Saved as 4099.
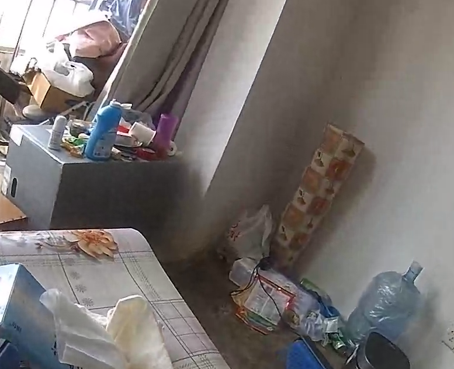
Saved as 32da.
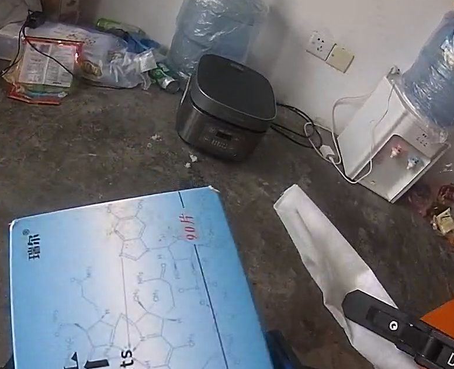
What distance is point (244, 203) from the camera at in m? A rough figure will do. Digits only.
1.0
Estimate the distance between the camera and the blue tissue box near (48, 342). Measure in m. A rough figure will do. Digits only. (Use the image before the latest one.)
0.2
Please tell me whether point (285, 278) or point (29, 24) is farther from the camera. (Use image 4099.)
point (29, 24)
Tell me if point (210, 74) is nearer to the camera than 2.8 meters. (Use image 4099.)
yep
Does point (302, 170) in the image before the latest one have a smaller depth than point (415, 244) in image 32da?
nope
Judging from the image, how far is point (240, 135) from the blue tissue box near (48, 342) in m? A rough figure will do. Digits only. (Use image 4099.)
1.3
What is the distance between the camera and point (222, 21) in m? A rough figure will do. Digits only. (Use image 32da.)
1.1
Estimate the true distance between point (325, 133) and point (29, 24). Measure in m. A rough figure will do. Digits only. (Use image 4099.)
1.8
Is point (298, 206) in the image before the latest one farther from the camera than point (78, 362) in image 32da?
yep
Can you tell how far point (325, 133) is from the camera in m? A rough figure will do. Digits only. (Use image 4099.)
1.6
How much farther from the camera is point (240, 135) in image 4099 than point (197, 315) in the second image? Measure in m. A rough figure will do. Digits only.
1.4
